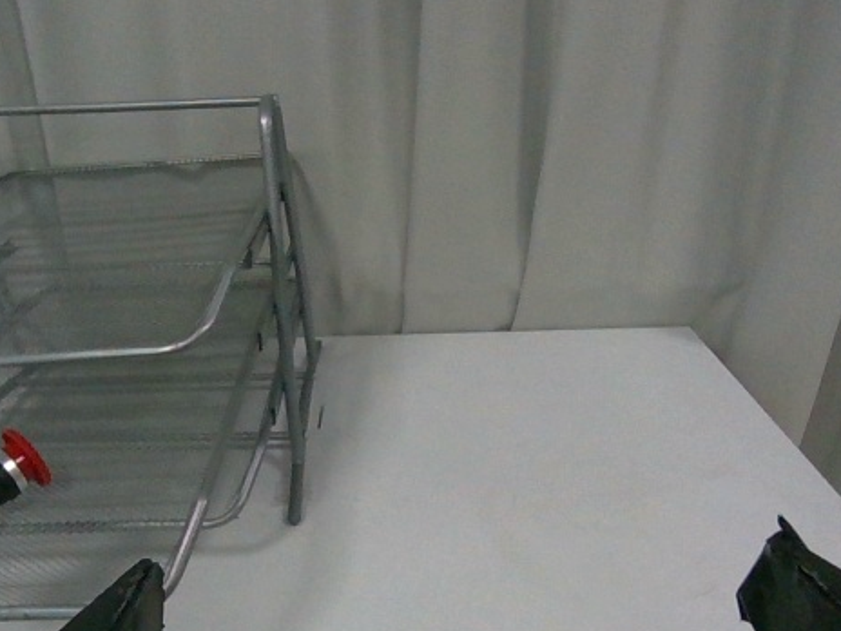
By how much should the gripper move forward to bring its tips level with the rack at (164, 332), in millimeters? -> Close to 289 mm.
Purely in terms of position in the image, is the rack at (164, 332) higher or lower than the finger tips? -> The rack at (164, 332) is higher in the image.
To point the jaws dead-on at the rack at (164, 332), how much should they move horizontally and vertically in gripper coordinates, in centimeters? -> Go 12.5 cm to the left and 9.8 cm down.
